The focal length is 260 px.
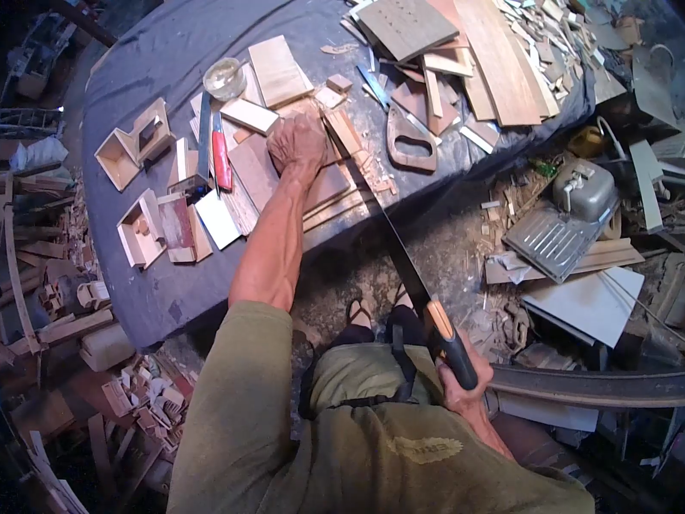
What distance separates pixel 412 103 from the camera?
18.51 inches

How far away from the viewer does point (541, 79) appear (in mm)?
441

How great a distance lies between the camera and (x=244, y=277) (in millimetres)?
253

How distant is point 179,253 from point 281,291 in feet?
1.125

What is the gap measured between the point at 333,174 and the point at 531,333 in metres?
1.514

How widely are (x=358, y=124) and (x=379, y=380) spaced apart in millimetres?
488

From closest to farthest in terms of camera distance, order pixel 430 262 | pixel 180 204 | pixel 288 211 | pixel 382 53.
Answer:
pixel 288 211 < pixel 180 204 < pixel 382 53 < pixel 430 262

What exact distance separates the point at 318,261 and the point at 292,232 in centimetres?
93.1

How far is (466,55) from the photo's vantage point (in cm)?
41.5

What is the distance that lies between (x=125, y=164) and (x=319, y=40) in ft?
1.922

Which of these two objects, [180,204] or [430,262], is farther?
[430,262]

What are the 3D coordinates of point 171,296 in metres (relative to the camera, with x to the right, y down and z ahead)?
(-0.395, 0.091, 0.509)

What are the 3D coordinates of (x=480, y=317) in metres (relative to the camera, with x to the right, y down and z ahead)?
(0.756, 0.335, 1.276)

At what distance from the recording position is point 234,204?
46.1cm

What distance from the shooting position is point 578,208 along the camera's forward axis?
3.058 ft

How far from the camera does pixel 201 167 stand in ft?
1.477

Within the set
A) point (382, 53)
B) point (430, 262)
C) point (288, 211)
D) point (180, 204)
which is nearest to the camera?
point (288, 211)

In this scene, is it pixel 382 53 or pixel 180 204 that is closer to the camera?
pixel 180 204

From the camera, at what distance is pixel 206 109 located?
1.479 ft

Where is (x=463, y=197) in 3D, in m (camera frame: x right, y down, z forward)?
(0.631, -0.313, 1.251)

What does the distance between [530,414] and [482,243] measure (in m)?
1.091

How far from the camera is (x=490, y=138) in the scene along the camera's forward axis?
479mm
